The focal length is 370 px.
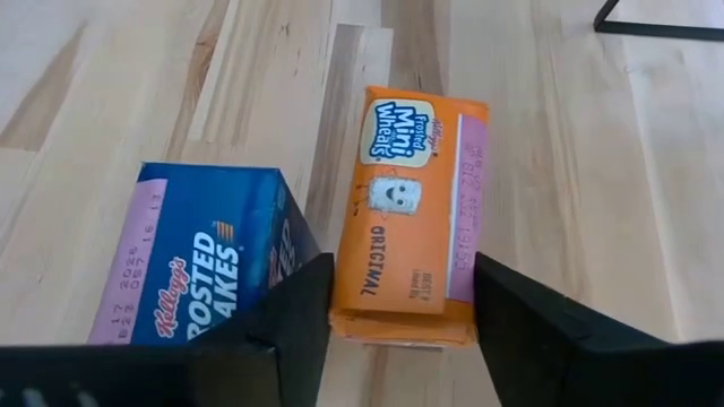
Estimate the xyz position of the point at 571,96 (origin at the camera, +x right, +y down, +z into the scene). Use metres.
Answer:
(0.147, -0.078, 0.264)

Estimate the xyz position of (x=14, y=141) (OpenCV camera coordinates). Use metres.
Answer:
(-0.239, -0.042, 0.244)

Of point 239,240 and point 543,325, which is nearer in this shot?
point 543,325

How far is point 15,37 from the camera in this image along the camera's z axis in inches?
10.83

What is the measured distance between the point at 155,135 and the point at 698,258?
1.173 ft

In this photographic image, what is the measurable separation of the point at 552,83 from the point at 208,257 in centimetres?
26.8

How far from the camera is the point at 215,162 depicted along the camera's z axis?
241 millimetres

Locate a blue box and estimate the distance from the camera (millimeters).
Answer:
(205, 271), 93 millimeters

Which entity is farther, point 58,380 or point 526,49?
point 526,49

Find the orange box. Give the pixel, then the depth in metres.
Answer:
(410, 215), 0.096 metres

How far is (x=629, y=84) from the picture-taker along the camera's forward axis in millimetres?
269

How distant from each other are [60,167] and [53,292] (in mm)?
82

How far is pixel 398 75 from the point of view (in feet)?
0.88

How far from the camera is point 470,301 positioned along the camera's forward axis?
0.302ft

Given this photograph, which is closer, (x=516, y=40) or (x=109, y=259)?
(x=109, y=259)

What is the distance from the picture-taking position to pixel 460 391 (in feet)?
0.64

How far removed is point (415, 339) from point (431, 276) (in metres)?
0.02

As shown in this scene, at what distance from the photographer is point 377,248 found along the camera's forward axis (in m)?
0.09

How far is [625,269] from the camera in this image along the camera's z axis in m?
0.22
